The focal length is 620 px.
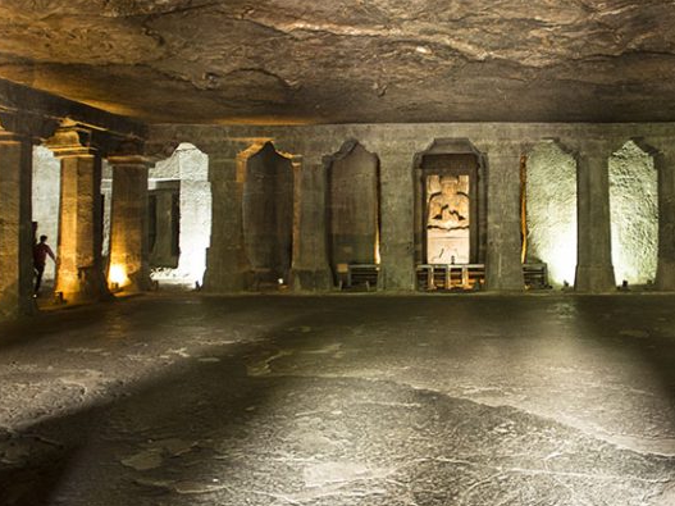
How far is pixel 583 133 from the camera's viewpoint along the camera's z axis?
11.6 meters

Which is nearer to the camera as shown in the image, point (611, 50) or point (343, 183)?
point (611, 50)

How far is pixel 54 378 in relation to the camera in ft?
19.3

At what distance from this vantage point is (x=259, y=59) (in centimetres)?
788

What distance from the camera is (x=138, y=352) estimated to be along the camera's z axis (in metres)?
6.93

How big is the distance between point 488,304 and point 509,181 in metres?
2.99

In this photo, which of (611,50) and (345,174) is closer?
(611,50)

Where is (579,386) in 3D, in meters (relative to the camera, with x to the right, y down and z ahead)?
(1.88, 1.04, 4.62)

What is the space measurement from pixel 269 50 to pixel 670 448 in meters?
6.08

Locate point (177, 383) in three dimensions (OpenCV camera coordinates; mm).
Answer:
(-1231, 1034, 5418)

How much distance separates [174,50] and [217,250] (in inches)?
247

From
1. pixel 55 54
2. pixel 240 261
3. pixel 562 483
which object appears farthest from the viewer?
pixel 240 261

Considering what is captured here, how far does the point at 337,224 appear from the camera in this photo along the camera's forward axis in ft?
58.0

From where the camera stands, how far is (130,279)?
44.4 ft

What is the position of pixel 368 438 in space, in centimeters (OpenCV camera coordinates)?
(20, 109, 376)

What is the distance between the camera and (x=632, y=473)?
117 inches

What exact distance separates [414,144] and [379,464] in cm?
963

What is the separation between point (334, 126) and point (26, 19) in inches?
264

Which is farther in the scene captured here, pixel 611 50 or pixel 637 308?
pixel 637 308

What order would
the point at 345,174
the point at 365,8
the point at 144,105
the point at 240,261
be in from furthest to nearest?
the point at 345,174 > the point at 240,261 > the point at 144,105 > the point at 365,8

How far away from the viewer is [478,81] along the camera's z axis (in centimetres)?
849

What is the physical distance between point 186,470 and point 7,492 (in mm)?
788

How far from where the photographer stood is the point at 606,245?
38.4 ft
